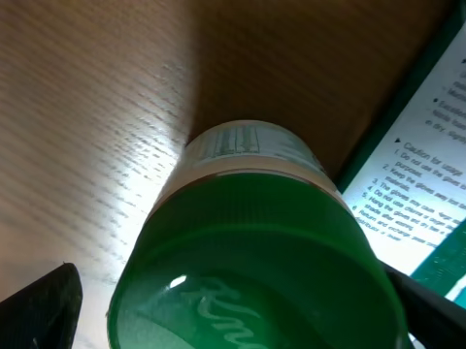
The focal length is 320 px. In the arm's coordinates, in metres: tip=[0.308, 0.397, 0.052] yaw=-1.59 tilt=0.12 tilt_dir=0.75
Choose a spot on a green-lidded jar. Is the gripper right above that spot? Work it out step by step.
Green-lidded jar: at (252, 274)
Going straight down, the gripper lands at: (223, 206)
Gap right in the image ≈ 0.010 m
Gap up in the image ≈ 0.027 m (measured parallel to the ground, though from here the point appears below the landing spot)
Image right, in the arm's axes = (cos(yaw), sin(yaw)) = (cos(-1.59), sin(-1.59)) = (-0.019, -1.000)
Image up, in the arm's axes = (-sin(yaw), cos(yaw)) = (1.000, -0.019)
Move = gap right · image right + gap up · image up = 0.010 · (-0.019, -1.000) + 0.027 · (1.000, -0.019) = (0.027, -0.011) m
Target = tip + move = (0.308, 0.397) + (0.027, -0.011) = (0.335, 0.386) m
Length of the move = √(0.027² + (-0.011)²) = 0.029 m
Lined up (within 0.02 m)? 0.029 ≥ 0.02, so no
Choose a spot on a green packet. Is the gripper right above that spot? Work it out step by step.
Green packet: at (432, 180)
Going straight down, the gripper lands at: (223, 206)
Gap right in the image ≈ 0.081 m
Gap up in the image ≈ 0.023 m
Image right, in the arm's axes = (cos(yaw), sin(yaw)) = (cos(-1.59), sin(-1.59)) = (-0.019, -1.000)
Image up, in the arm's axes = (-sin(yaw), cos(yaw)) = (1.000, -0.019)
Move = gap right · image right + gap up · image up = 0.081 · (-0.019, -1.000) + 0.023 · (1.000, -0.019) = (0.021, -0.081) m
Target = tip + move = (0.308, 0.397) + (0.021, -0.081) = (0.329, 0.316) m
Length of the move = √(0.021² + (-0.081)²) = 0.084 m
Lined up (within 0.02 m)? 0.084 ≥ 0.02, so no
